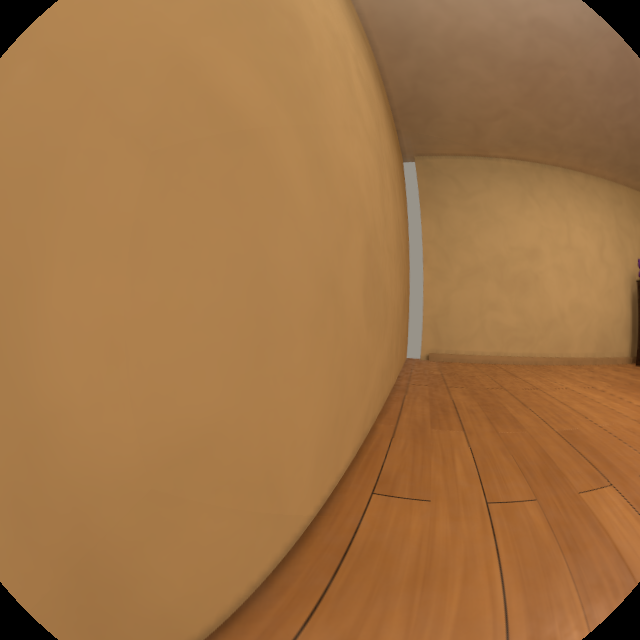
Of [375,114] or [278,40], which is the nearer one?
[278,40]

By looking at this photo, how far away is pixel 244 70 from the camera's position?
0.162m

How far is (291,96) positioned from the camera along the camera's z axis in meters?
0.252

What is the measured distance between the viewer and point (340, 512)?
0.411m

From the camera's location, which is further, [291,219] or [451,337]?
[451,337]

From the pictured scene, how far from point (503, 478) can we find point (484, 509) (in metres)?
0.157

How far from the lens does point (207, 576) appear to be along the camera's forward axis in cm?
13.7

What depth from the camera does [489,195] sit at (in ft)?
7.756

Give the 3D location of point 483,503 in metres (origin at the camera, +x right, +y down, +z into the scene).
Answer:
(0.371, 0.416, 0.369)

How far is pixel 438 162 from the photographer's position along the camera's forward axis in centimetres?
261.4

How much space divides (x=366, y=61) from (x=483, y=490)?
1947 millimetres

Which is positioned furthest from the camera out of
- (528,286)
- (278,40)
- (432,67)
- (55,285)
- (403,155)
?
(403,155)

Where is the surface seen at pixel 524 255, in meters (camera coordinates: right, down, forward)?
(2.451, -0.773, 2.211)

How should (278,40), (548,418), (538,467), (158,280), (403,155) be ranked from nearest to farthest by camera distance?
(158,280) → (278,40) → (538,467) → (548,418) → (403,155)

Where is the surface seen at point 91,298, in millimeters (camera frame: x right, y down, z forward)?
(-122, -11, 93)

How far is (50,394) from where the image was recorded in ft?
0.221

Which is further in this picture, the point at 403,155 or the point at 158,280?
the point at 403,155

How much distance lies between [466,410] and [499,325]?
195.4 cm

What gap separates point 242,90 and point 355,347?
1.750ft

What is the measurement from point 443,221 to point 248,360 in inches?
123.13

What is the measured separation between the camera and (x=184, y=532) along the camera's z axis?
13.2cm

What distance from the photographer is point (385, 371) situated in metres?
1.108

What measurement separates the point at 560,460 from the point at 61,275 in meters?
1.041
